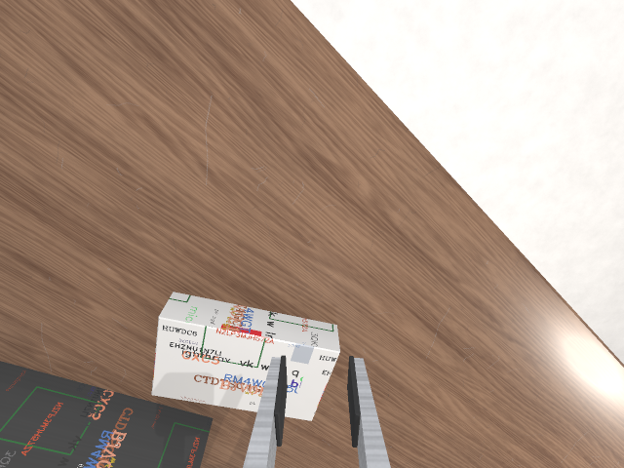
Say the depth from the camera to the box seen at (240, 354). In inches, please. 9.6
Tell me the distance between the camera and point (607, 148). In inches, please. 38.3
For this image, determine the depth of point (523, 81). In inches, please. 35.1
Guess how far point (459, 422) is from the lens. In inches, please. 12.9
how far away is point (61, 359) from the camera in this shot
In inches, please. 11.1
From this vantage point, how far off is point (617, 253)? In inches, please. 44.4
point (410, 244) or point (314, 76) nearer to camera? point (314, 76)
